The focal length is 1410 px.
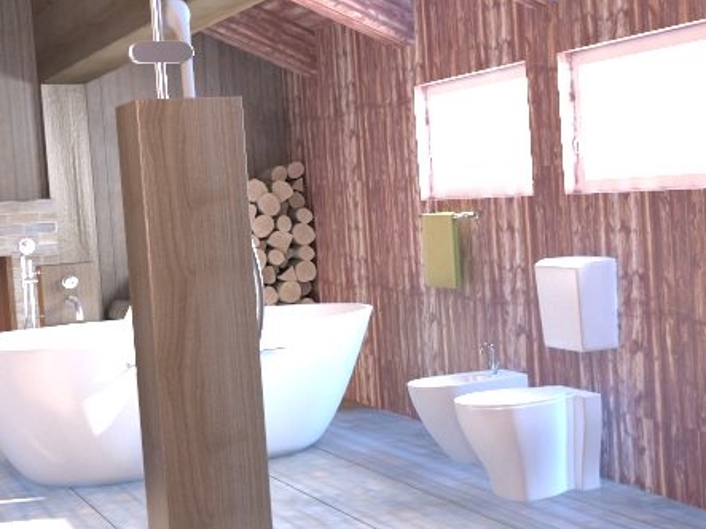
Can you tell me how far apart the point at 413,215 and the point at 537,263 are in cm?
173

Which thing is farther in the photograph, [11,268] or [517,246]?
[11,268]

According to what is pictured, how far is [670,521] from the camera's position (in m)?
4.88

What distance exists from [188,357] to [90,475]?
3031mm

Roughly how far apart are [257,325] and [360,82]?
178 inches

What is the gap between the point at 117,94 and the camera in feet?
29.3

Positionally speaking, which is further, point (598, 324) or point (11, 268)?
point (11, 268)

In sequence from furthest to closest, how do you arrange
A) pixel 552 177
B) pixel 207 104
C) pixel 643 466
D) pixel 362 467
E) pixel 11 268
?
1. pixel 11 268
2. pixel 362 467
3. pixel 552 177
4. pixel 643 466
5. pixel 207 104

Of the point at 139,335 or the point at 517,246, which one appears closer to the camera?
the point at 139,335

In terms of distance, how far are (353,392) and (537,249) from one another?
2668mm

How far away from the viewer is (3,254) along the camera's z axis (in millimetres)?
8526

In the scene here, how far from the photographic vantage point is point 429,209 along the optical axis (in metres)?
7.17

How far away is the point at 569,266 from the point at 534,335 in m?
0.79

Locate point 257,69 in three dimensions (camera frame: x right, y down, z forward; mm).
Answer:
(-605, -1256, 9248)

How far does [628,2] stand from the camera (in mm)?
5215

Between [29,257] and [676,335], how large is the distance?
464 cm

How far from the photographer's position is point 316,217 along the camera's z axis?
29.1ft

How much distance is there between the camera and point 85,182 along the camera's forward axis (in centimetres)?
880

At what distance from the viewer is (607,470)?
5655mm

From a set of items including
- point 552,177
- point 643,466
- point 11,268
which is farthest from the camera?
point 11,268

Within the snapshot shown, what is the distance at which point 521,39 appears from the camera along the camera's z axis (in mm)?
6059

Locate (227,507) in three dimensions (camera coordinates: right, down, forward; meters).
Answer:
(-0.31, 0.60, 3.56)

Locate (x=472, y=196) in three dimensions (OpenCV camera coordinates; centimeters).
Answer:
(58, -33, 685)
